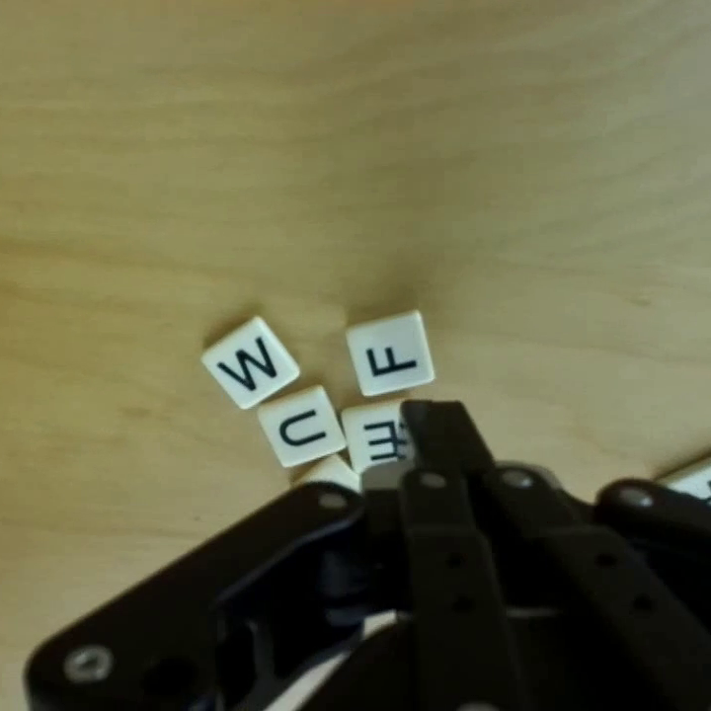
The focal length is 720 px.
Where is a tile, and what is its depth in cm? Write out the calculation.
Location: (387, 342)
Endpoints: (353, 363), (428, 345)
Size in pixels = √((428 - 353)² + (363 - 345)²) = 77 px
Actual size ≈ 1.9 cm
Distance from the camera = focal length · actual size / size in pixels = 720 · 1.9 / 77 = 17.8 cm
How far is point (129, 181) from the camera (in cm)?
16.9
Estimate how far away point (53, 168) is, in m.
0.168
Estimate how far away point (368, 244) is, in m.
0.172
